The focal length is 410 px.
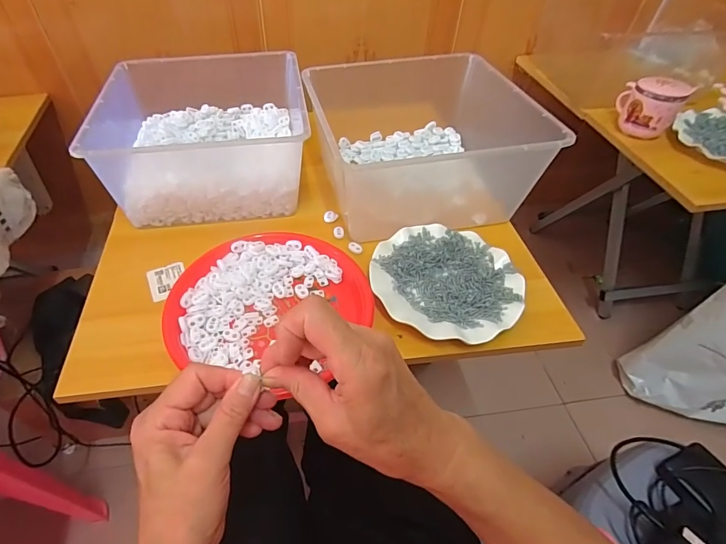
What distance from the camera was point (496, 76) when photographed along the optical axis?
2.093ft

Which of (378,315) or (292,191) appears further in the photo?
(292,191)

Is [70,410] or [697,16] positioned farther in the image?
[697,16]

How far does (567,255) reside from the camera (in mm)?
1276

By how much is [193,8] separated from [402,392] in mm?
888

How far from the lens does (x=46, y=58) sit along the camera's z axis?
0.775m

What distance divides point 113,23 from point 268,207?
1.847 feet

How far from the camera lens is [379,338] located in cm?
24.3

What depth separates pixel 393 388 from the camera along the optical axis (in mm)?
230

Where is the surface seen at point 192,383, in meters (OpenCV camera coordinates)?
(-0.111, 0.072, 0.255)

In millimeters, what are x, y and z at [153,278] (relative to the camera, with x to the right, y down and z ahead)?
(-279, 9, 518)

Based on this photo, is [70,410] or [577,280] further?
[577,280]

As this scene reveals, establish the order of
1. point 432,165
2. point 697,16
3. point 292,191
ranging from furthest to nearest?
point 697,16
point 432,165
point 292,191

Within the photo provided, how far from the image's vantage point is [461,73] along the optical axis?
0.714 m

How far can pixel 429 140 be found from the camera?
28.96 inches

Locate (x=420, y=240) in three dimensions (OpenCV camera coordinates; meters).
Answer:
(0.075, -0.044, 0.575)

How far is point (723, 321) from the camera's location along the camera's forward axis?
0.802m

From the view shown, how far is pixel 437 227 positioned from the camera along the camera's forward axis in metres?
0.584

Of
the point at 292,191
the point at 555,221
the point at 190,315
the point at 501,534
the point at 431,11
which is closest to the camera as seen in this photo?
the point at 501,534

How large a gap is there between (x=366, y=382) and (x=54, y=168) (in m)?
1.111

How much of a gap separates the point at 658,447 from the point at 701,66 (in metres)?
0.857

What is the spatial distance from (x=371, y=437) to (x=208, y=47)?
905 millimetres

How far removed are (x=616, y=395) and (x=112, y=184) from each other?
111.3cm
